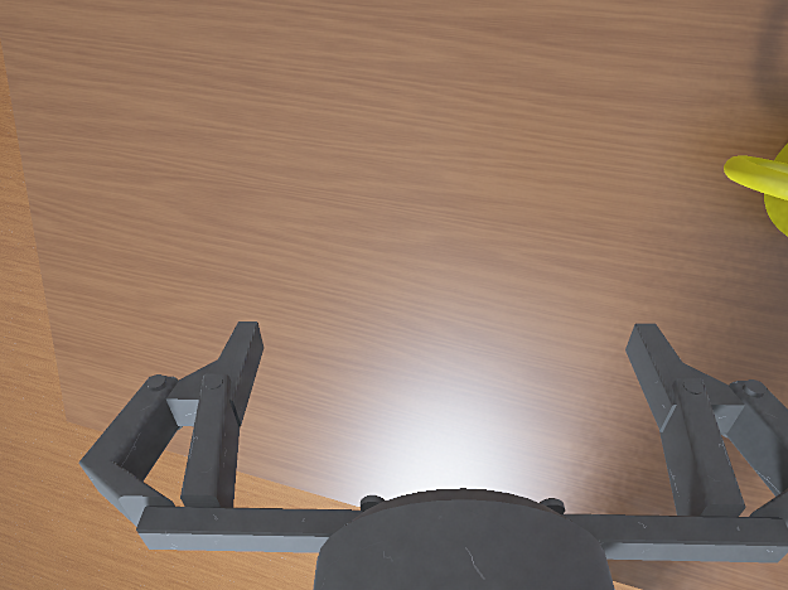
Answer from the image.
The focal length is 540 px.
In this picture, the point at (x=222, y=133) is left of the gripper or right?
Left
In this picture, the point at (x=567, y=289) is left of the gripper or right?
Right
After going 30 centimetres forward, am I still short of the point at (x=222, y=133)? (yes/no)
No
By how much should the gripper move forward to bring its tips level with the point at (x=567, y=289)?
Approximately 14.8 centimetres
